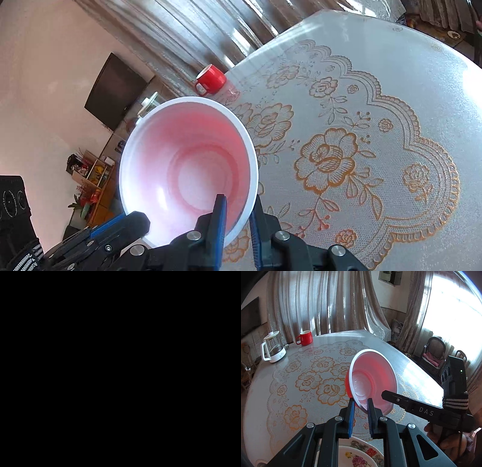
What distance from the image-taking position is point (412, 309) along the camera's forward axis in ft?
4.989

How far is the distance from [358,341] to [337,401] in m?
0.445

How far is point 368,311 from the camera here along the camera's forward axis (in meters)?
1.417

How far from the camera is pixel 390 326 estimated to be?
227.2cm

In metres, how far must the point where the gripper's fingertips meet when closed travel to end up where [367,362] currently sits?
0.086

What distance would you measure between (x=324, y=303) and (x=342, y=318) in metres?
0.452

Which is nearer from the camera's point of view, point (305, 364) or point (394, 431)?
point (394, 431)

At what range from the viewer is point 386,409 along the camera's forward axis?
163 millimetres

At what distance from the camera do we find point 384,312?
1.949 meters

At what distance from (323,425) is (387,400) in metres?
0.128

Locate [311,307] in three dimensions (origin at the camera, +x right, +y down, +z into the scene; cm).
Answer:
(-83.0, -115.2, 105.6)

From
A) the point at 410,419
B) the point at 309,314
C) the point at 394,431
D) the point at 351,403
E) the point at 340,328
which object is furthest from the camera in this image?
the point at 340,328

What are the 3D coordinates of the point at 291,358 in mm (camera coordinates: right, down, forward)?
(-395, -103, 410)

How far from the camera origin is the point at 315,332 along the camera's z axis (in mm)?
1431

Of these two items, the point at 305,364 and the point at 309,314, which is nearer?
the point at 305,364

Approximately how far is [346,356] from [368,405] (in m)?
0.381

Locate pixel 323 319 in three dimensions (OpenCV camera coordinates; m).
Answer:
(-0.678, -1.034, 1.343)

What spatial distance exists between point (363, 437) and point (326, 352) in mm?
432

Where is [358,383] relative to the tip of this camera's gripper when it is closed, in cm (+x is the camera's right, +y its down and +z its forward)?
(-0.4, -2.0, 5.6)

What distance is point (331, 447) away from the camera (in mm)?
46

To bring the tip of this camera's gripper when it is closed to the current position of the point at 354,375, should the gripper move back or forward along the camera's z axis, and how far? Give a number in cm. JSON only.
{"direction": "forward", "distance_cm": 5.1}

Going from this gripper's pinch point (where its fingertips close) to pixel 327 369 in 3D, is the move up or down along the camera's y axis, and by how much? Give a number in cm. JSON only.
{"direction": "up", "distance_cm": 6.4}

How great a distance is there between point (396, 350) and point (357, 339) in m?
0.278

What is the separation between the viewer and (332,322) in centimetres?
145.2

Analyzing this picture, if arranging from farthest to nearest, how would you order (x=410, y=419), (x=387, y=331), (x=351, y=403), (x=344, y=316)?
(x=387, y=331) → (x=344, y=316) → (x=410, y=419) → (x=351, y=403)

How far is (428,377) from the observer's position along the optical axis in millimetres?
412

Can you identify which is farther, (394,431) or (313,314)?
(313,314)
